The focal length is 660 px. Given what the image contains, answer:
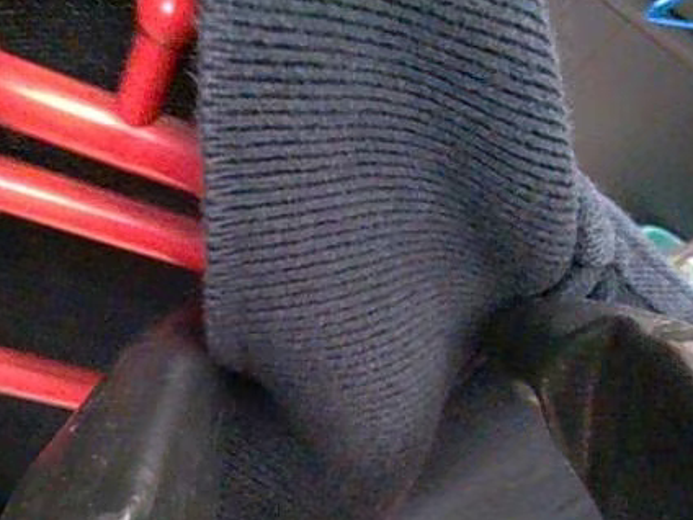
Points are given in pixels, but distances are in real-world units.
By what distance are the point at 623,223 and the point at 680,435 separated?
5.0cm

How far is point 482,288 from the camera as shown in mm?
102

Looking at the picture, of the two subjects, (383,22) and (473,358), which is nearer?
(383,22)

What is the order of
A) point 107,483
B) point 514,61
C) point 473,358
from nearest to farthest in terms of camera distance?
1. point 107,483
2. point 514,61
3. point 473,358

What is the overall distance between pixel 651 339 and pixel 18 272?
0.309 ft

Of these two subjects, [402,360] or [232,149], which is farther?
[402,360]

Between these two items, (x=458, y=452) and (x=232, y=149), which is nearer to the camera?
(x=232, y=149)

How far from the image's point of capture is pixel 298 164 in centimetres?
7.4

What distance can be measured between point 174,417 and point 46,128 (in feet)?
0.14

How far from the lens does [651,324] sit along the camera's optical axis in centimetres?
7.8

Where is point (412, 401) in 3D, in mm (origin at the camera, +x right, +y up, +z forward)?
(9, -21, 96)

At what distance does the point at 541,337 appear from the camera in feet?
0.30

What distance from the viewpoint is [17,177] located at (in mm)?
86

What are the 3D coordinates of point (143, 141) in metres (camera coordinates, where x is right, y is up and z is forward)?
(-0.026, 0.015, 0.084)

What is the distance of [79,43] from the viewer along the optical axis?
0.285ft

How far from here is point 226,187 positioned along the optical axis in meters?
0.07

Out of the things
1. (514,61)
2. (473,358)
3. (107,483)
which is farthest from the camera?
(473,358)

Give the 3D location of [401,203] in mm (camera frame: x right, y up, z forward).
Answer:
(7, 7, 86)

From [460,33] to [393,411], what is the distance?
50mm

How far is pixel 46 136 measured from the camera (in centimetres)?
8.2

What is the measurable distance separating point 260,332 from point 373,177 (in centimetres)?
2.3

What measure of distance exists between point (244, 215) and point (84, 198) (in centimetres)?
3.0

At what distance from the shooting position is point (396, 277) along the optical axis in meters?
0.09
